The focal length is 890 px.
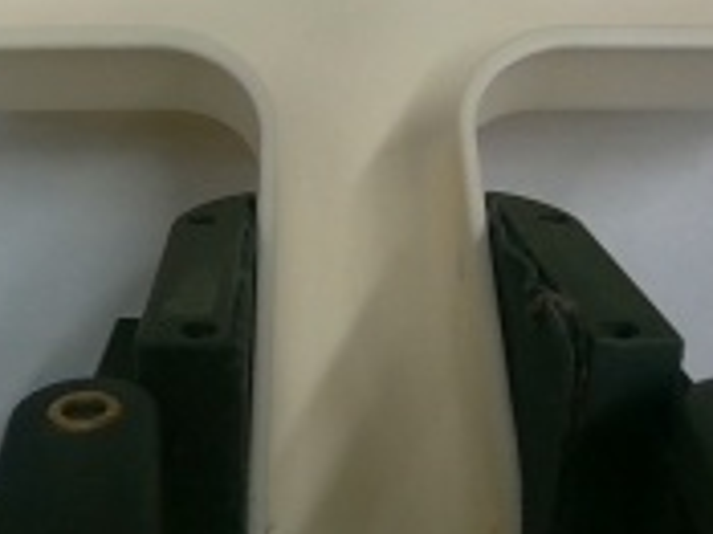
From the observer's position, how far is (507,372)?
9.1 centimetres

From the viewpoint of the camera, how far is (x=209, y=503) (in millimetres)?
76

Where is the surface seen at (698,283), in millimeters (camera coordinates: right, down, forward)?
(53, 2, 143)

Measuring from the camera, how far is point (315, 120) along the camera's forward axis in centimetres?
12.5

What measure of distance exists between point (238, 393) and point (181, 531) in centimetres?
1.3

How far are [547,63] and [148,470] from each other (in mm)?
68

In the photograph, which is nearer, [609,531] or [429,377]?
[609,531]

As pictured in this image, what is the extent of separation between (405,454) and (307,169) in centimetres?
4.2

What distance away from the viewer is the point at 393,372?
0.101m

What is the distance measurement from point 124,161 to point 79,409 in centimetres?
7.7

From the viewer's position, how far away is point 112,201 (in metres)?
0.139

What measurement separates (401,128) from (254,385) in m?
0.053

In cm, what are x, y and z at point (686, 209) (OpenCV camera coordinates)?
(5.3, -0.9, 14.6)

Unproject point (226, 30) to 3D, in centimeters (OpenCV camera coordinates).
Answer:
(-2.0, -3.7, 13.6)

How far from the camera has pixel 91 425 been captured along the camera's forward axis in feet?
0.221

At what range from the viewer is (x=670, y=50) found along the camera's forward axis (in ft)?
0.335

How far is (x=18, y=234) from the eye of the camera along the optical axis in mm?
137

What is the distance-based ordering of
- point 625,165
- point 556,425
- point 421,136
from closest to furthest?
point 556,425, point 421,136, point 625,165

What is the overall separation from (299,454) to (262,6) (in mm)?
73

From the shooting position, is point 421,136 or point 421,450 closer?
point 421,450

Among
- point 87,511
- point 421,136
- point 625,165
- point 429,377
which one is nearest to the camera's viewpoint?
point 87,511

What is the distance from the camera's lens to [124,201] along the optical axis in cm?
13.9
